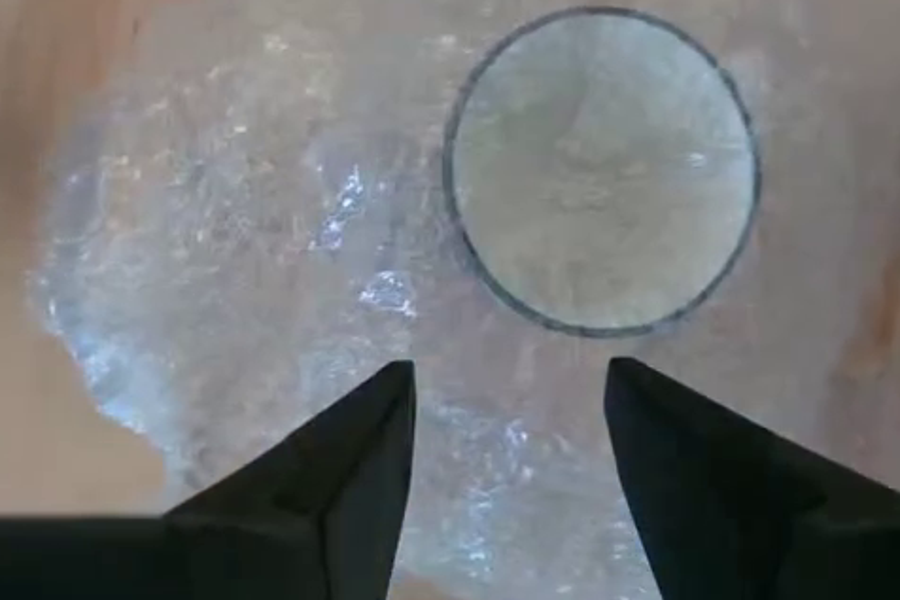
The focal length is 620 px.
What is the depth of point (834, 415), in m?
0.292
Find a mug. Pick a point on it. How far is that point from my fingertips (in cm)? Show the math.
Where the fingertips would meet: pixel (522, 391), depth: about 10.9 cm
Mug: pixel (602, 171), depth: about 27.0 cm
Ahead = object depth - fingertip depth = 27.0 - 10.9 = 16.1 cm
Right of the fingertips: about 5.1 cm
Down from the fingertips: about -6.9 cm
Straight-line distance = sqrt(ahead^2 + right^2 + down^2) = sqrt(16.1^2 + 5.1^2 + (-6.9)^2) = 18.2 cm
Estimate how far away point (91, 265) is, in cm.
23.0
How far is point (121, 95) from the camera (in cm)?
23.2
